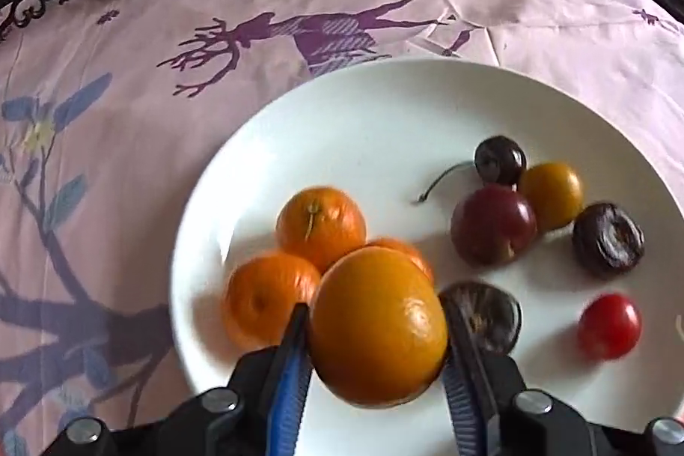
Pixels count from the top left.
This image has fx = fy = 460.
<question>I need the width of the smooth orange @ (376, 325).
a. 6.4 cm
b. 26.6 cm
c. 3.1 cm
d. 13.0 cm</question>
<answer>c</answer>
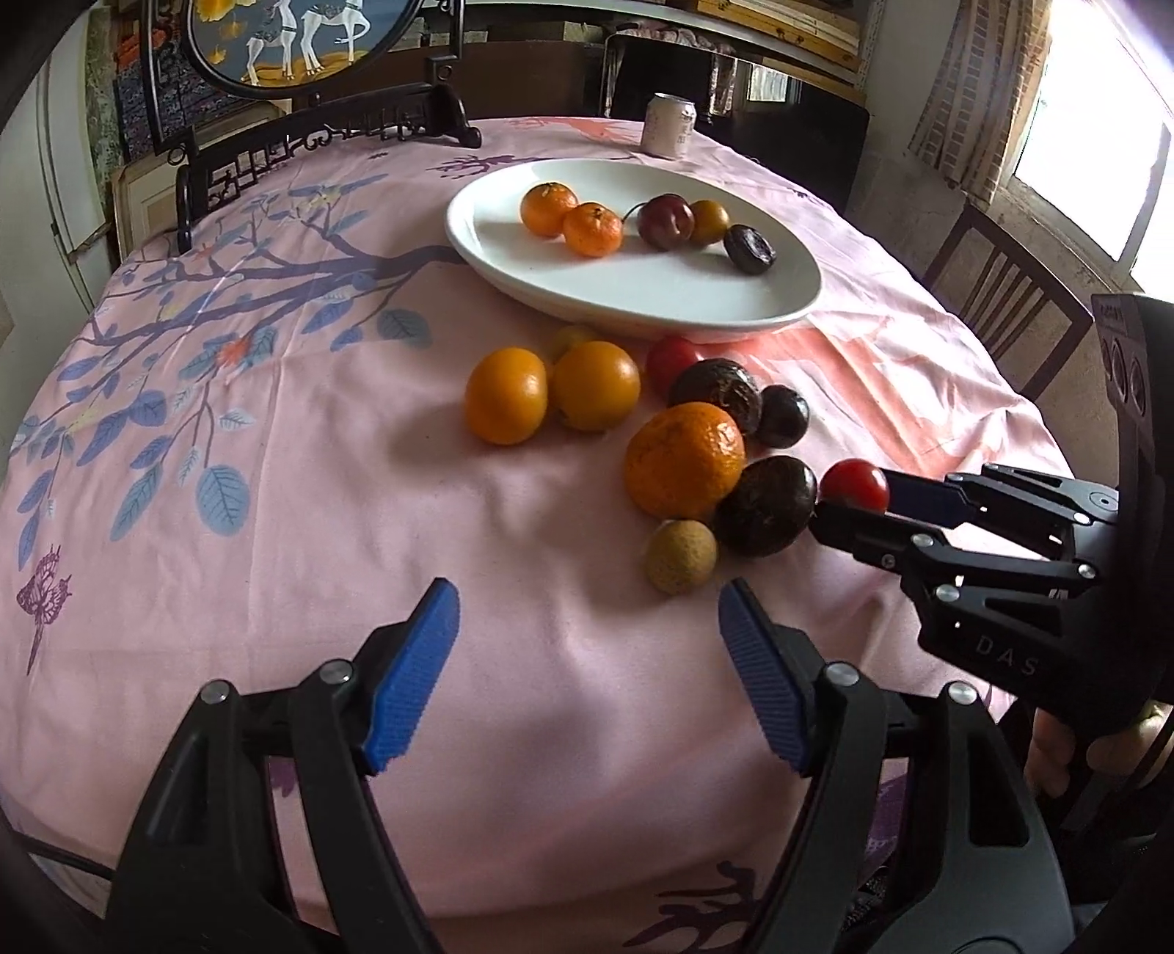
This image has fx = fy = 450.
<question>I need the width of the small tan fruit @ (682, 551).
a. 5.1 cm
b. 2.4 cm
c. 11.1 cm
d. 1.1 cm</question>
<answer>b</answer>
